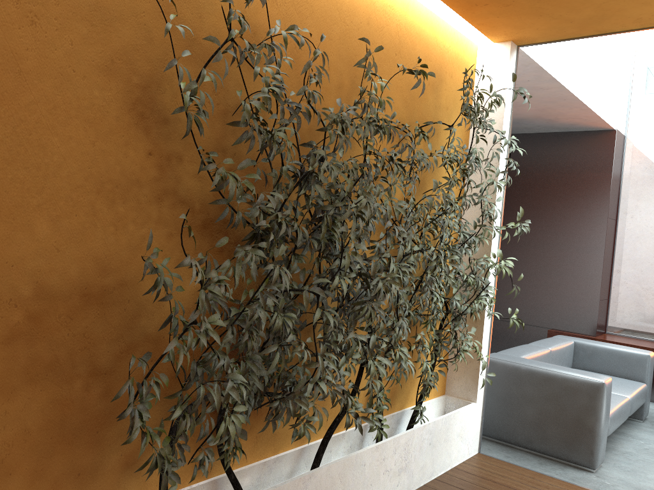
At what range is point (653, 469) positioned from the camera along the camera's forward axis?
4.18m

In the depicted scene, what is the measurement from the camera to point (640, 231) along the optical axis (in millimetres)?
6719

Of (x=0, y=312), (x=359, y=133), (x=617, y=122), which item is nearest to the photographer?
(x=0, y=312)

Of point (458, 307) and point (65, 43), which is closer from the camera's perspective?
point (65, 43)

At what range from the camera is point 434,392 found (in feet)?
13.4

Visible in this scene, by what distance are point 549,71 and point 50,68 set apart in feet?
13.2

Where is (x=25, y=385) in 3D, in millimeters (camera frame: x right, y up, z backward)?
(-982, -459, -1846)

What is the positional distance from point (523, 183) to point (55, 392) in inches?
250

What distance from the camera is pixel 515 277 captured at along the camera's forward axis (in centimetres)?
715

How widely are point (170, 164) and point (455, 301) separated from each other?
2.10 m

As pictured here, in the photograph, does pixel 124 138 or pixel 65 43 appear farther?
pixel 124 138

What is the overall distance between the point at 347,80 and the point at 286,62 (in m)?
0.47

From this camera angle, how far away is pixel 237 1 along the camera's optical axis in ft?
7.85

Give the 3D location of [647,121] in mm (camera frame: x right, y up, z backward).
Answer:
(3801, 1466, -6721)

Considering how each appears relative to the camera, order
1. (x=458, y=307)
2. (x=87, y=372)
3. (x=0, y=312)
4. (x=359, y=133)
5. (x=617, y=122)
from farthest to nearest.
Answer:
(x=617, y=122) > (x=458, y=307) > (x=359, y=133) > (x=87, y=372) > (x=0, y=312)

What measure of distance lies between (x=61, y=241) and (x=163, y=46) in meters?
0.82

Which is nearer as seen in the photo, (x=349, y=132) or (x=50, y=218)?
(x=50, y=218)

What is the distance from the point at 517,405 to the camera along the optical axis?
4.33 meters

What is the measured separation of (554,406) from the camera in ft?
13.6

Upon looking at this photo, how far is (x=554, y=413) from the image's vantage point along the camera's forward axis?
4154 mm

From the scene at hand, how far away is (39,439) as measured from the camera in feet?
6.22

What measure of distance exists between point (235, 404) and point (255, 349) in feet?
0.91

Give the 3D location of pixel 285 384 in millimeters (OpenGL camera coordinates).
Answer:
(-180, -611, -2480)
